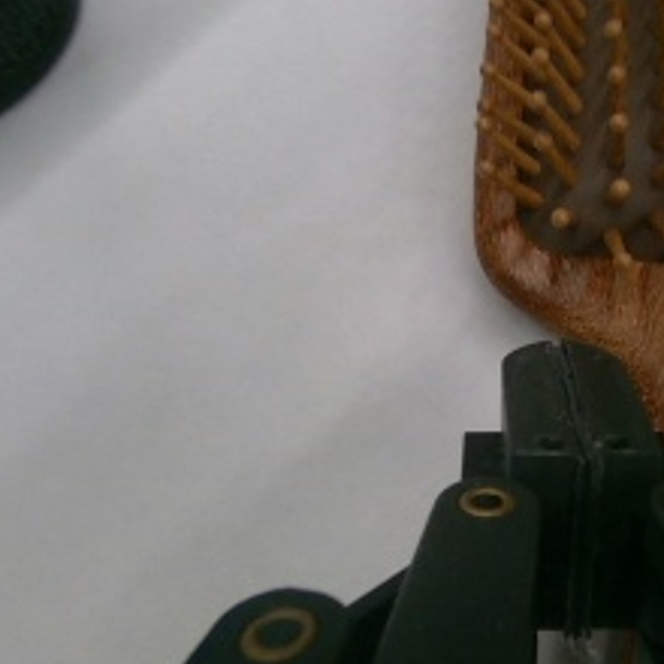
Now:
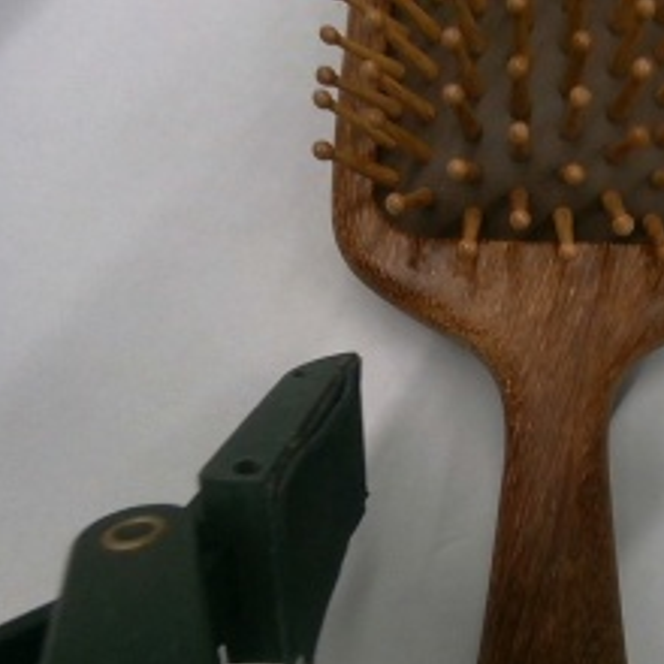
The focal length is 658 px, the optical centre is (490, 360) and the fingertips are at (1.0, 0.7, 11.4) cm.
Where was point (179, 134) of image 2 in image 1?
[318, 158]
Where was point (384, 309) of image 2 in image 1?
[515, 323]
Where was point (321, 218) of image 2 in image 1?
[451, 238]
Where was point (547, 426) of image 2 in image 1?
out of view
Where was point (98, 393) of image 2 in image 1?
[239, 394]
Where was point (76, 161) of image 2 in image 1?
[222, 179]
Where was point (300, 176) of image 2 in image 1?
[430, 201]
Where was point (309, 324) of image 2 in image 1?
[438, 336]
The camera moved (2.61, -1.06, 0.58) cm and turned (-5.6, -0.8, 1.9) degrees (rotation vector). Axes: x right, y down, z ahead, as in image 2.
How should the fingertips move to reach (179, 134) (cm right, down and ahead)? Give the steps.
Same point in image 1: (318, 158)
Lens distortion: small
Without the rotation = (318, 158) rotated by (5.6, 0.8, -1.9) degrees = (314, 92)
Disparity in x = 314 − 179 = 135 px
Pixels from centre = 314 − 490 = -176 px
Depth = (focal length × move right − pixels from centre × move ahead) ÷ disparity = (658 × 2.61 − (-176) × 0.58) ÷ 135 = (1717.38 − (-102.08)) ÷ 135 = 1819.46 ÷ 135 = 13.5 cm
Right of the camera = (x − centre x) × depth ÷ focal length = (179 − 490) × 13.5 ÷ 658 = -6.4 cm
Down from the camera = (y − centre y) × depth ÷ focal length = (134 − 360) × 13.5 ÷ 658 = -4.6 cm
Offset = (right, down, depth) − fingertips = (-6.4, -4.6, 13.5) − (1.0, 0.7, 11.4) = (-7.4, -5.3, 2.1) cm
Between the fingers? no
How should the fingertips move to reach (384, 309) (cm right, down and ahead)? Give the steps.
Same point in image 1: (515, 323)
Lens distortion: small
Without the rotation = (515, 323) rotated by (5.6, 0.8, -1.9) degrees = (522, 257)
Disparity in x = 522 − 384 = 138 px
Pixels from centre = 522 − 490 = 32 px
Depth = (focal length × move right − pixels from centre × move ahead) ÷ disparity = (658 × 2.61 − 32 × 0.58) ÷ 138 = (1717.38 − 18.56) ÷ 138 = 1698.82 ÷ 138 = 12.3 cm
Right of the camera = (x − centre x) × depth ÷ focal length = (384 − 490) × 12.3 ÷ 658 = -2.0 cm
Down from the camera = (y − centre y) × depth ÷ focal length = (309 − 360) × 12.3 ÷ 658 = -1.0 cm
Offset = (right, down, depth) − fingertips = (-2.0, -1.0, 12.3) − (1.0, 0.7, 11.4) = (-3.0, -1.7, 0.9) cm
Between the fingers? maybe
